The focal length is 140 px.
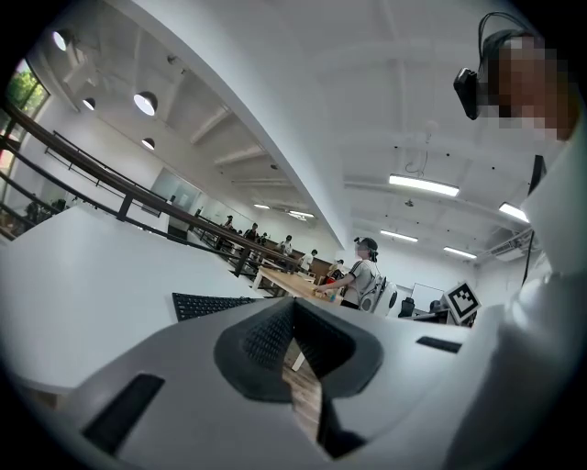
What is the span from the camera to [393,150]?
1799 mm

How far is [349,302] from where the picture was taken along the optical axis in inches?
49.88

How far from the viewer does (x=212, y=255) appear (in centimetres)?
100.1

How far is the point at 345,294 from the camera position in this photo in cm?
135.8

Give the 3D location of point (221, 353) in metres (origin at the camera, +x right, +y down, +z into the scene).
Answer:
(-0.032, 0.057, 0.048)

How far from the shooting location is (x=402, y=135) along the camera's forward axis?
150.9 cm

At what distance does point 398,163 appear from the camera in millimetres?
1968

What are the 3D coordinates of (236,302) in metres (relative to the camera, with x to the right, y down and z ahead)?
(-0.225, 0.292, 0.513)

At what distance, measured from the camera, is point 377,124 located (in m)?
1.58

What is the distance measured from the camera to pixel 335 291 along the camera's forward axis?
1.46 m

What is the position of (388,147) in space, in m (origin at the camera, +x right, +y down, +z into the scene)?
(1.634, -1.416, 1.815)

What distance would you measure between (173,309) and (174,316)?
2.7 cm

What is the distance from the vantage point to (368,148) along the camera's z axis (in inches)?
80.14

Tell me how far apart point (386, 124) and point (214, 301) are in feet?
9.01
